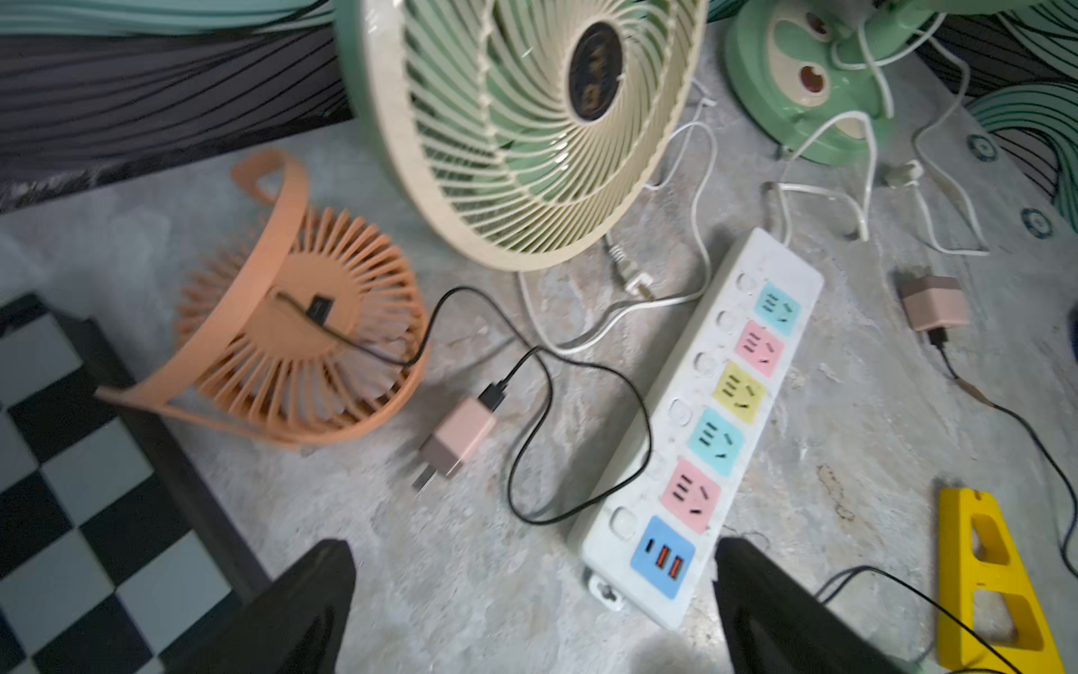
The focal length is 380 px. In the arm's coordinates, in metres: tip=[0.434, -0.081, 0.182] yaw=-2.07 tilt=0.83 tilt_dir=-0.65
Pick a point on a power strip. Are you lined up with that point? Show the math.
Power strip: pixel (645, 539)
Going straight down, the gripper lands at: (493, 515)
Gap right in the picture ~ 0.094 m
Gap up in the picture ~ -0.014 m
Picture right, in the arm's axes = (cos(yaw), sin(yaw)) = (cos(-2.07), sin(-2.07)) = (-0.479, -0.878)
Picture up, in the arm's axes = (-sin(yaw), cos(yaw)) = (0.878, -0.479)
Move = gap right * picture right + gap up * picture up = 0.094 * (-0.479, -0.878) + (-0.014) * (0.878, -0.479) = (-0.057, -0.076) m
New position = tip + move = (0.434, -0.081) + (-0.057, -0.076) = (0.377, -0.157) m
Distance to move = sqrt((-0.057)**2 + (-0.076)**2) = 0.095 m
Lined up (within 0.02 m)? 0.095 >= 0.02, so no
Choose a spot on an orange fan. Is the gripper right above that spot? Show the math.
Orange fan: pixel (293, 389)
Going straight down, the gripper lands at: (493, 515)
Gap right in the picture ~ -0.109 m
Gap up in the picture ~ 0.061 m
Picture right, in the arm's axes = (cos(yaw), sin(yaw)) = (cos(-2.07), sin(-2.07)) = (-0.479, -0.878)
Picture up, in the arm's axes = (-sin(yaw), cos(yaw)) = (0.878, -0.479)
Move = gap right * picture right + gap up * picture up = -0.109 * (-0.479, -0.878) + 0.061 * (0.878, -0.479) = (0.106, 0.066) m
New position = tip + move = (0.434, -0.081) + (0.106, 0.066) = (0.540, -0.015) m
Distance to move = sqrt(0.106**2 + 0.066**2) = 0.125 m
Lined up (within 0.02 m)? 0.125 >= 0.02, so no
